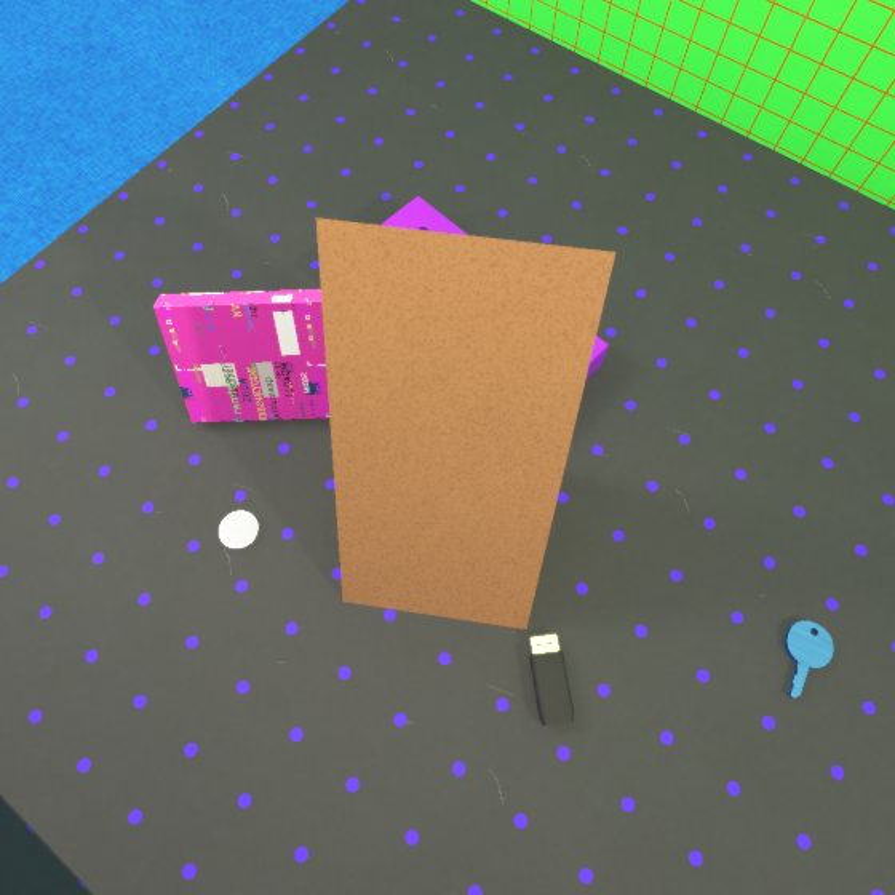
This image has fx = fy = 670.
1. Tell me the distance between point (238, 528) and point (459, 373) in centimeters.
approx. 19.3 centimetres
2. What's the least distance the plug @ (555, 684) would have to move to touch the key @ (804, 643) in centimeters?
approx. 11.5 centimetres
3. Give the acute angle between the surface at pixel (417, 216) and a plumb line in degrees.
approx. 90°
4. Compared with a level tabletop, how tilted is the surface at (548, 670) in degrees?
approx. 0°
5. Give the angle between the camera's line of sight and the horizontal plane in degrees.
approx. 67°
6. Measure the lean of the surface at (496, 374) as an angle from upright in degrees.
approx. 26°
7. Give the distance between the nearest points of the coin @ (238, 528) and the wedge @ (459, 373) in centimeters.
approx. 5.7 centimetres
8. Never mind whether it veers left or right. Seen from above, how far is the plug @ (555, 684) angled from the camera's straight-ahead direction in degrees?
approx. 6°
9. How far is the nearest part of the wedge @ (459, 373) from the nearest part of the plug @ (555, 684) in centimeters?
approx. 0.6 centimetres
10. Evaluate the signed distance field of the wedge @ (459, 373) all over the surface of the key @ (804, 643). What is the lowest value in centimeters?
approx. 13.9 centimetres
